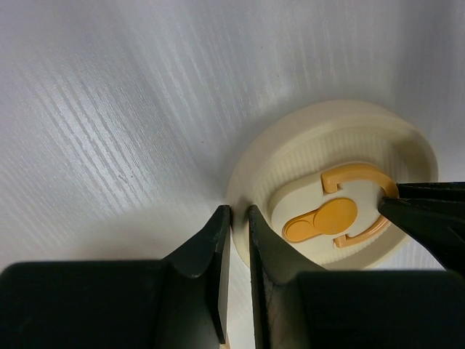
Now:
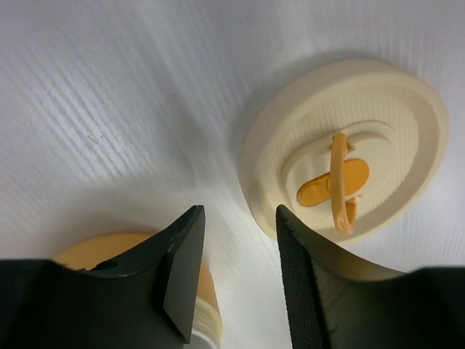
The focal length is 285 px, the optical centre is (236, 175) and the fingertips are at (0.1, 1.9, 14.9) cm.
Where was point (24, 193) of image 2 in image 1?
[52, 225]
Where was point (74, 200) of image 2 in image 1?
[98, 234]
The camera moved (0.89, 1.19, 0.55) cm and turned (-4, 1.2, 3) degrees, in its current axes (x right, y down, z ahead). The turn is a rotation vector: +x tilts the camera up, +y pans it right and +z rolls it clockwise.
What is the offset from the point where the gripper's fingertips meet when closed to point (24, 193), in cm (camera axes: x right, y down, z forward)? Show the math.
In image 1: (52, 225)
Lens distortion: small
Corrected for the turn = (52, 225) rotated by (4, -1.2, -3) degrees = (48, 215)
Parallax in x = 48 - 24 = 24 px
Pixels from centre = 48 - 236 = -188 px
Depth = (focal length · move right - pixels from centre · move ahead) / parallax = (285 · 0.89 - (-188) · 0.55) / 24 = (253.65 - (-103.4)) / 24 = 357.05 / 24 = 14.9 cm
Right of the camera ≈ -11.3 cm
Down from the camera ≈ 1.0 cm
Offset = (right, down, depth) - fingertips = (-11.3, 1.0, 14.9) - (0.1, 1.9, 14.9) = (-11.4, -0.9, 0.0) cm
Between the fingers? no
